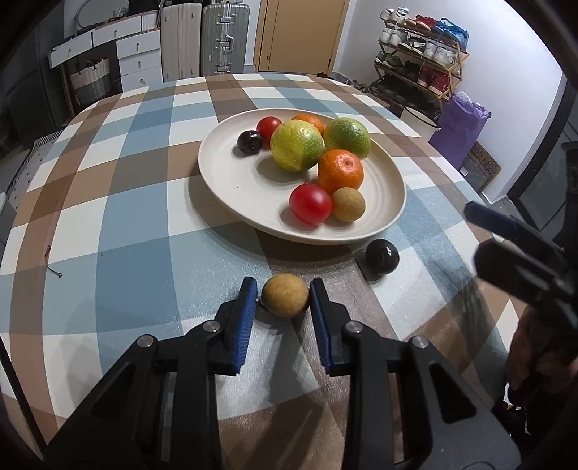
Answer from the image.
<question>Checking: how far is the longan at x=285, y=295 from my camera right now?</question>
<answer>Maybe 105mm.</answer>
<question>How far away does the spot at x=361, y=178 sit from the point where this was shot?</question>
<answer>Approximately 186mm.</answer>
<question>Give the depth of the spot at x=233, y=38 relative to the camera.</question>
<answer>Depth: 1263mm.</answer>
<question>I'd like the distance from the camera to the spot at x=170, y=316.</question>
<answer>That's 127mm.</answer>
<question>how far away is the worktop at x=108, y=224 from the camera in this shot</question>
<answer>158mm from the camera.</answer>
